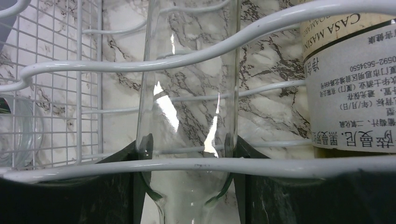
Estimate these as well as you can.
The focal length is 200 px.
[INFO] required lateral move for the labelled green wine bottle at [350, 79]: right
